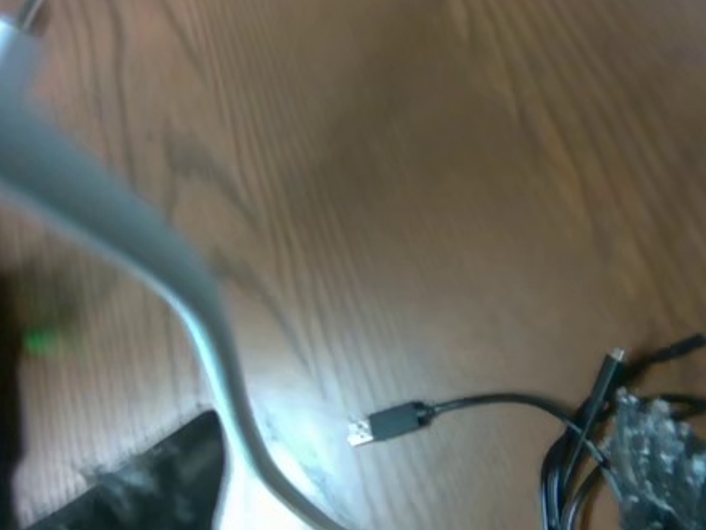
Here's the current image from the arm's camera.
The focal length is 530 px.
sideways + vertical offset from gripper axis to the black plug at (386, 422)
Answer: left by 0.5 in / down by 4.8 in
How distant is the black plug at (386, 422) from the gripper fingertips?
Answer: 7.8 in
